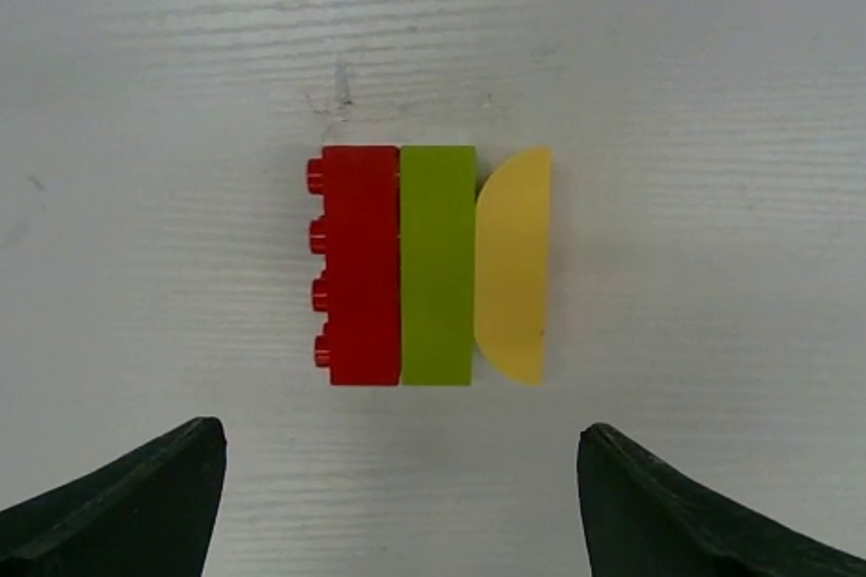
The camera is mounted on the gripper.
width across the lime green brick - 19 mm
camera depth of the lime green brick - 183 mm
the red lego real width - 19 mm
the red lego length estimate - 63 mm
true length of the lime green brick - 62 mm
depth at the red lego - 184 mm
